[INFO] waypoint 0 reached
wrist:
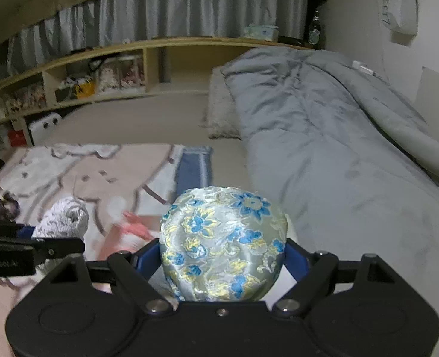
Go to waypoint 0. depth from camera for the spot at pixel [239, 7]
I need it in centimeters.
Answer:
104.2
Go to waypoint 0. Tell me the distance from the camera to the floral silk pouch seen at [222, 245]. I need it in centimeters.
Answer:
11.7
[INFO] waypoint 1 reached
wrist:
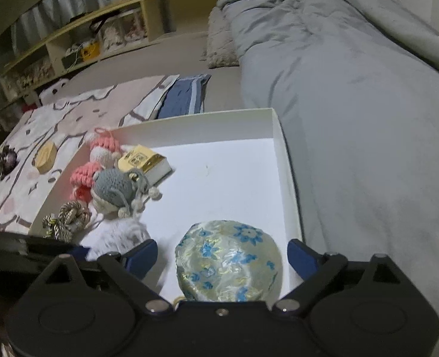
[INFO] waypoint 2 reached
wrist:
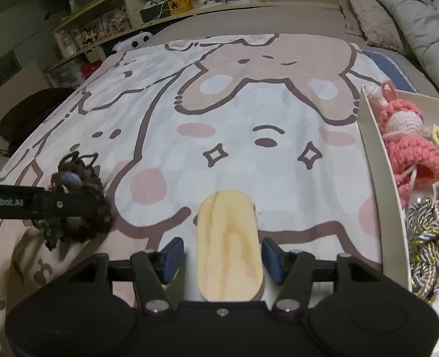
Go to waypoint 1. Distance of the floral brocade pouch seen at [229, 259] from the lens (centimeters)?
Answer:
17.3
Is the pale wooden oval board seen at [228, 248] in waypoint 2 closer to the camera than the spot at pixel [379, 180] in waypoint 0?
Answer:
Yep
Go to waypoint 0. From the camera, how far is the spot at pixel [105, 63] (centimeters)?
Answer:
101.8
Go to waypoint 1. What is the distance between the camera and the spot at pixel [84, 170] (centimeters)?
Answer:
27.3
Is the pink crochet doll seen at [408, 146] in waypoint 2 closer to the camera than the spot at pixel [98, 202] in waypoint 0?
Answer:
Yep
